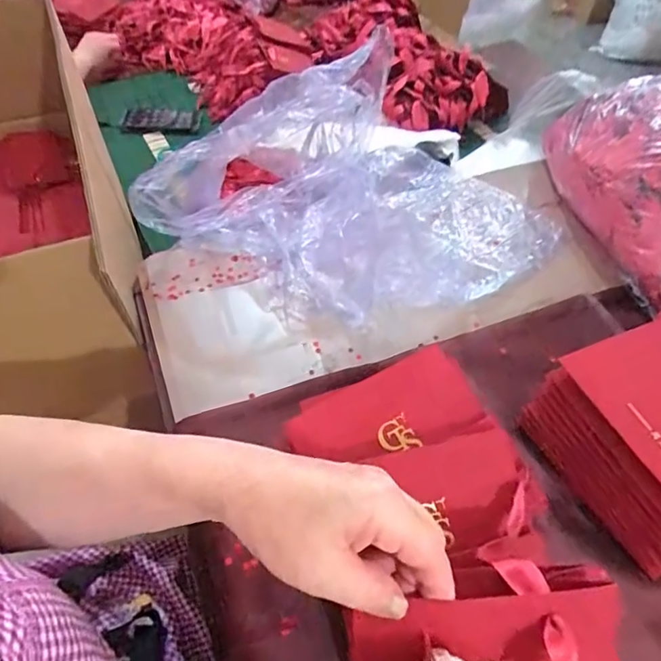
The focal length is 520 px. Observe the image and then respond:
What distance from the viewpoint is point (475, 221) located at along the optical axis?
22.80 inches

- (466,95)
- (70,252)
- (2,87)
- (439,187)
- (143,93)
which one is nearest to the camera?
(70,252)

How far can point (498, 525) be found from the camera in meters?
0.348

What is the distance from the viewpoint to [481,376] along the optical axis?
45.9cm

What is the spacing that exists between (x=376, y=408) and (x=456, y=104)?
89.1cm

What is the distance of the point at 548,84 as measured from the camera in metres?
0.810

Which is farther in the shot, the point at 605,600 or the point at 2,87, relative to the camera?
the point at 2,87

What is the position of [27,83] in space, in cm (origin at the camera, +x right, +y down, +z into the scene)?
(-48.4, -39.4, 83.1)

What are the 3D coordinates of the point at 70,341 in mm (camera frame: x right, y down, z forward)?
(-256, 11, 512)

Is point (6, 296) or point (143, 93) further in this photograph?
point (143, 93)

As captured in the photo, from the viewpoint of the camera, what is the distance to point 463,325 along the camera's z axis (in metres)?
0.491

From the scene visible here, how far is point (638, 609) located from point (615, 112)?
45.8 cm

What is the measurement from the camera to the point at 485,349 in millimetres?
471

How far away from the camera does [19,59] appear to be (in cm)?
78.4

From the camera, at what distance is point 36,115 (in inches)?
35.02

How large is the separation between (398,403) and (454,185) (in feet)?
1.094

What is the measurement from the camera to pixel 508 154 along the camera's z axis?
2.819 feet

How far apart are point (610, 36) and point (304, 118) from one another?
8.216ft

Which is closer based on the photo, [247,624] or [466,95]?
[247,624]

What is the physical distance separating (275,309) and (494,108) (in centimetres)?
89.6

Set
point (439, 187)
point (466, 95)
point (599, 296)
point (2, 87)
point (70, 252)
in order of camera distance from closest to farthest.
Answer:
point (70, 252) → point (599, 296) → point (439, 187) → point (2, 87) → point (466, 95)

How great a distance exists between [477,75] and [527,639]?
109.1cm

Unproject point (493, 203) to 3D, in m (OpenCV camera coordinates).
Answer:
(0.187, -0.146, 0.599)
